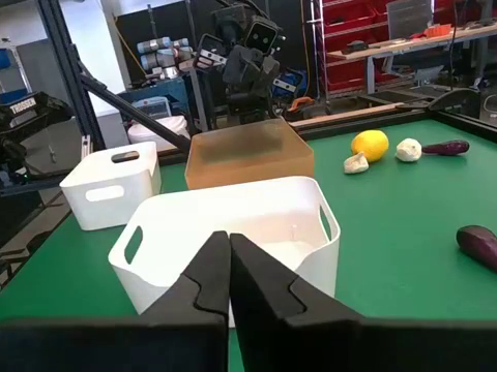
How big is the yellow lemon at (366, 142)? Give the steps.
True span ≈ 5.1 cm
Edges: (355, 137), (385, 151)
Span in pixels = √((385 − 355)² + (151 − 137)²) = 33 px
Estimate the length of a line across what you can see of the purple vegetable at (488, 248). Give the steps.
True span ≈ 2.5 cm
Edges: (480, 262), (495, 238)
Span in pixels = √((495 − 480)² + (262 − 238)²) = 28 px
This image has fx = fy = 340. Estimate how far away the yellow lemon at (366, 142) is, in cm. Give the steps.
Depth = focal length × true span / span in pixels = 340 × 5.1 / 33 = 52.5 cm
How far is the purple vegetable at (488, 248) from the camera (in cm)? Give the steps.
Depth = focal length × true span / span in pixels = 340 × 2.5 / 28 = 30.4 cm
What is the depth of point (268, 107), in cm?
70.8
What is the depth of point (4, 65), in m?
3.170
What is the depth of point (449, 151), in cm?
50.9
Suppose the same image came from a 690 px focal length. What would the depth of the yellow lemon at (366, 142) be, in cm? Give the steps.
Depth = focal length × true span / span in pixels = 690 × 5.1 / 33 = 106.6 cm
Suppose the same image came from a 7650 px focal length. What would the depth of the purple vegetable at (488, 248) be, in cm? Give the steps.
Depth = focal length × true span / span in pixels = 7650 × 2.5 / 28 = 683.0 cm
